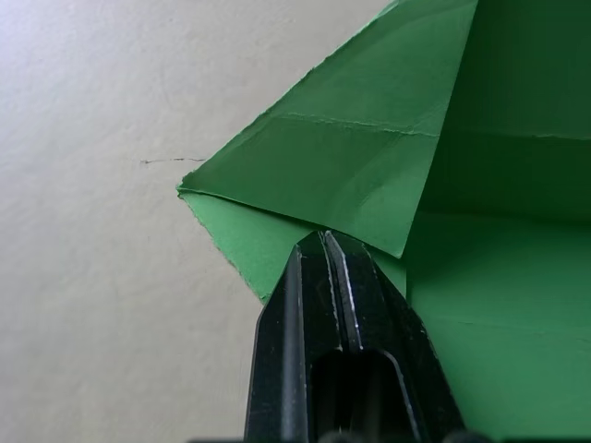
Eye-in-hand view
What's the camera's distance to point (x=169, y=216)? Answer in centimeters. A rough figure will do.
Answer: 11
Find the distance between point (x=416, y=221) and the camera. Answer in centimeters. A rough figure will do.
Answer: 10
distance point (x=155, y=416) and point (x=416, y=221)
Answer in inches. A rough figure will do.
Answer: 3
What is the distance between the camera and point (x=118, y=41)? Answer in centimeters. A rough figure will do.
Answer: 15
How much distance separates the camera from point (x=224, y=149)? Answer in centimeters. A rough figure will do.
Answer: 11
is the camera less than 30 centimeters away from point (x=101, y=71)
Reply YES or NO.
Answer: YES
